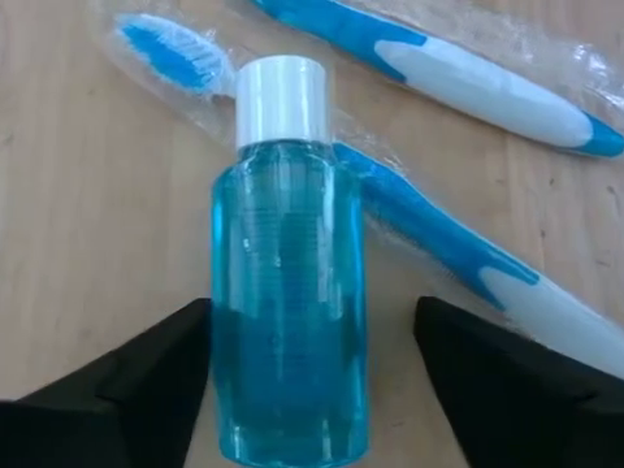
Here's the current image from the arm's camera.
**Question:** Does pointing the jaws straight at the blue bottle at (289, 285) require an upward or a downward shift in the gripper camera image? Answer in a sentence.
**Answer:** Move the hand up.

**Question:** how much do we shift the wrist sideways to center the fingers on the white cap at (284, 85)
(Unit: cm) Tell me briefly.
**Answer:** Something like 0.8 centimetres to the left.

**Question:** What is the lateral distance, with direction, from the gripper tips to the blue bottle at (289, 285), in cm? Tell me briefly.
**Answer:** Close to 0.7 centimetres to the left.

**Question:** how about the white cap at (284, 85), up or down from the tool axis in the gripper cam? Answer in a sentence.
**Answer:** That's a move up.

